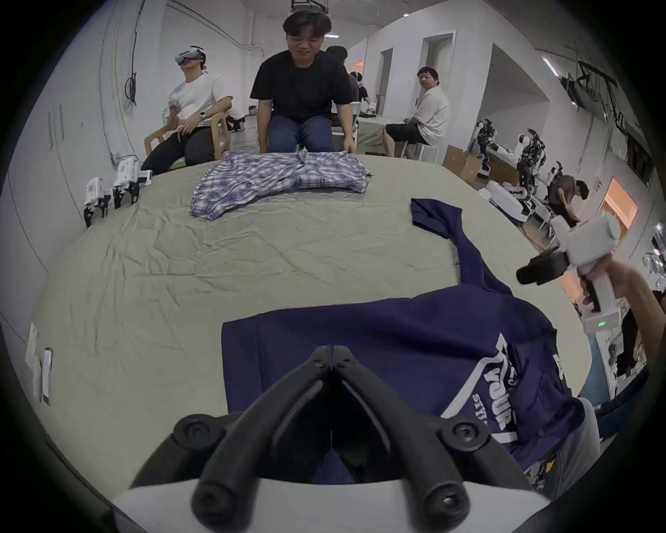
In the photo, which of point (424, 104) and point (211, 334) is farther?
point (424, 104)

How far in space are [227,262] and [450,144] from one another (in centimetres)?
297.5

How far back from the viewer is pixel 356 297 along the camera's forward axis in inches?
11.93

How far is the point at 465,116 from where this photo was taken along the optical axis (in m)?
1.697

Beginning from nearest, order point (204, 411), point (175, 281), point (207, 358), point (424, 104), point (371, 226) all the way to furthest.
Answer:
point (204, 411) < point (207, 358) < point (175, 281) < point (371, 226) < point (424, 104)

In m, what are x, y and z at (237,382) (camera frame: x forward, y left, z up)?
(0.190, 0.113, -0.137)

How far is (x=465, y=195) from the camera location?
0.662 meters

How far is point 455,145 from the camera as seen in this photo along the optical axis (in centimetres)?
203.7

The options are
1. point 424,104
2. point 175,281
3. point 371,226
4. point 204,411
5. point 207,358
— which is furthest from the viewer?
point 424,104

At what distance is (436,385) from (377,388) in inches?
7.86

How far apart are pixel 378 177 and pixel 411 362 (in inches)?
24.23

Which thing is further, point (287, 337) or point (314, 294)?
point (314, 294)

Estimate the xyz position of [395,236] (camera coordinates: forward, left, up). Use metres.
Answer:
(0.416, -0.137, 0.068)

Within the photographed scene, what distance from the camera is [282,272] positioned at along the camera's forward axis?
324 millimetres

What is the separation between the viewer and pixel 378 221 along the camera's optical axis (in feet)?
1.464

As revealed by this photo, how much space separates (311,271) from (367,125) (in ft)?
7.787

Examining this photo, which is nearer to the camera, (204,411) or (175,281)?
(204,411)

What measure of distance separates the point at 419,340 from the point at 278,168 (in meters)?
0.570

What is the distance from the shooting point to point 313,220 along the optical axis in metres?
0.428

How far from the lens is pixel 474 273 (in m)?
0.330

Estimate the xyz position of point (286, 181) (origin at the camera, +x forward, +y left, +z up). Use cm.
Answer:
(50.2, 12.8, 23.7)

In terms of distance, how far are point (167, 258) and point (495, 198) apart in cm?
283.5

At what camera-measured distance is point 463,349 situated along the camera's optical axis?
0.230 meters
